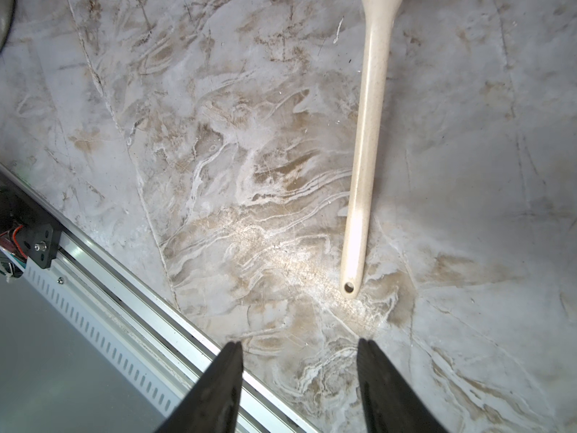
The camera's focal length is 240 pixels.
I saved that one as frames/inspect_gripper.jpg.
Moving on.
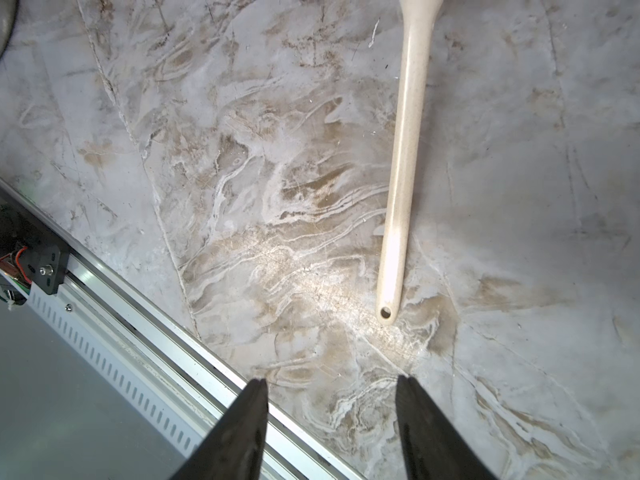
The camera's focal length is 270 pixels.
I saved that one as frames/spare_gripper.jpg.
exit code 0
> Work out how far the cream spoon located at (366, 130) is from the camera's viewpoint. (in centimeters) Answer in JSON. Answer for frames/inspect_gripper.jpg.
{"estimate_cm": 16.8}
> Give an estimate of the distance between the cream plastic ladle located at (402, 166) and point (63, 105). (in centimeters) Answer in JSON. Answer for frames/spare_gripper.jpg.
{"estimate_cm": 39.6}
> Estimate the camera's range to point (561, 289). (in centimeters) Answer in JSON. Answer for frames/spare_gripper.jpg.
{"estimate_cm": 17.1}
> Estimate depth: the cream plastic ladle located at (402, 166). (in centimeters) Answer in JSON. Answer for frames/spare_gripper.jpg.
{"estimate_cm": 17.8}
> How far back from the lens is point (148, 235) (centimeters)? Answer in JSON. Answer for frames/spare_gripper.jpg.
{"estimate_cm": 30.1}
